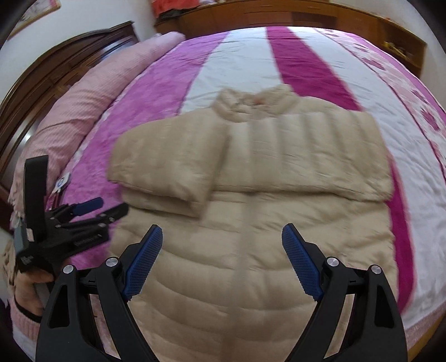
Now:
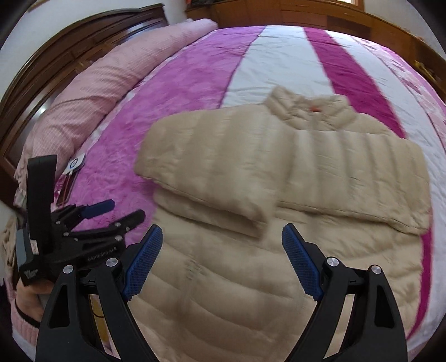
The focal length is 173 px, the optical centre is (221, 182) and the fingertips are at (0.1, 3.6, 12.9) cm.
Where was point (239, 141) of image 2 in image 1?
[175, 140]
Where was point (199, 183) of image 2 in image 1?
[146, 177]
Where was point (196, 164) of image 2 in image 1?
[145, 164]
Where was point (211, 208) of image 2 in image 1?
[157, 196]
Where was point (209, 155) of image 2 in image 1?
[153, 155]
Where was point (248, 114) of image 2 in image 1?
[186, 116]
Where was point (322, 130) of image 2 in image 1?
[259, 119]
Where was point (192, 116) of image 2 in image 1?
[145, 127]
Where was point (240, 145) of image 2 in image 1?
[176, 143]
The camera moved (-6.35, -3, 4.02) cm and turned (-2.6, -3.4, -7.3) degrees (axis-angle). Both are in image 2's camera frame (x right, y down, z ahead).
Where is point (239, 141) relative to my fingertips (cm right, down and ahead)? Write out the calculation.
In image 1: (175, 140)
Lens distortion: small
Corrected for the turn = (175, 140) rotated by (2.6, 3.4, 7.3) degrees = (191, 127)
Parallax in x = 191 - 239 = -48 px
Pixels from centre = 191 - 221 = -30 px
Depth = (focal length · move right - pixels from centre · move ahead) / parallax = (173 · (-6.35) - (-30) · 4.02) / (-48) = (-1098.55 - (-120.6)) / (-48) = -977.95 / (-48) = 20.4 cm
Right of the camera = (x - centre x) · depth / focal length = (239 - 221) · 20.4 / 173 = 2.1 cm
Down from the camera = (y - centre y) · depth / focal length = (141 - 182) · 20.4 / 173 = -4.8 cm
Offset = (right, down, depth) - fingertips = (2.1, -4.8, 20.4) - (0.1, 3.6, 12.9) = (2.0, -8.4, 7.5) cm
Between the fingers? no
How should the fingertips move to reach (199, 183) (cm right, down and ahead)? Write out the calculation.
In image 1: (146, 177)
Lens distortion: too large to triangulate
Estimated depth ≈ 18.9 cm
Right of the camera = (x - centre x) · depth / focal length = (199 - 221) · 18.9 / 173 = -2.4 cm
Down from the camera = (y - centre y) · depth / focal length = (183 - 182) · 18.9 / 173 = 0.1 cm
Offset = (right, down, depth) - fingertips = (-2.4, 0.1, 18.9) - (0.1, 3.6, 12.9) = (-2.5, -3.5, 6.0) cm
Between the fingers? no
